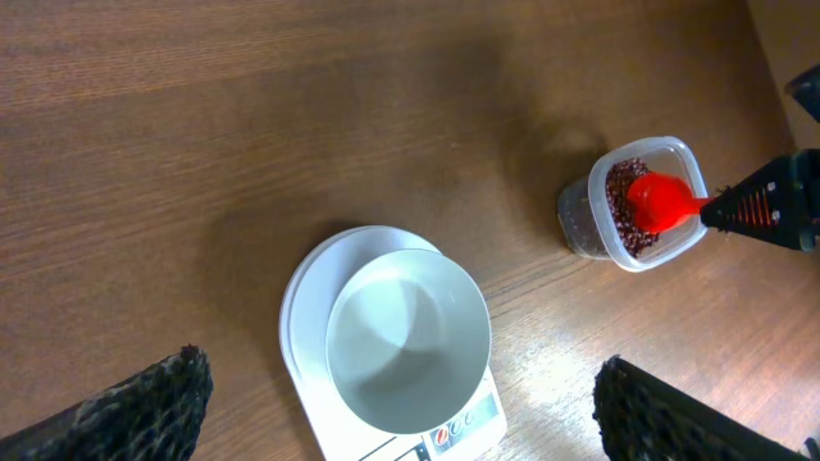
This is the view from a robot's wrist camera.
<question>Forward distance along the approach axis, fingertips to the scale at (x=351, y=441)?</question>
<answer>13.7 centimeters.</answer>
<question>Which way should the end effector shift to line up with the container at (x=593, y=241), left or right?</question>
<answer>Right.</answer>
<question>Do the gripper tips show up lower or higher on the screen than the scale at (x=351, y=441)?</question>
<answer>Higher.</answer>
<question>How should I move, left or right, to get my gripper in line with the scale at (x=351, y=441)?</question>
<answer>Left.</answer>
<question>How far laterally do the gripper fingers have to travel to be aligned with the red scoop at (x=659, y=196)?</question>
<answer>Right by 24.7 centimeters.</answer>
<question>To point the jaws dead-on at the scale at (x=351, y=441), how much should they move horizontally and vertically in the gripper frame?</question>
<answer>Left by 4.3 centimeters, down by 20.4 centimeters.</answer>
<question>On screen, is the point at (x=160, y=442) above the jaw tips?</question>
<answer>No.</answer>
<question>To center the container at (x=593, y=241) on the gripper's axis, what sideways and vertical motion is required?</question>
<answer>Right by 18.2 centimeters, down by 11.9 centimeters.</answer>
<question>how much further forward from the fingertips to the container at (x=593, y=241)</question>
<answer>29.6 centimeters.</answer>
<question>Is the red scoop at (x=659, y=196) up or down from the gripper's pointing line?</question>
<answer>Down.</answer>
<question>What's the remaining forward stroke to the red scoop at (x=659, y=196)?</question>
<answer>31.3 centimeters.</answer>
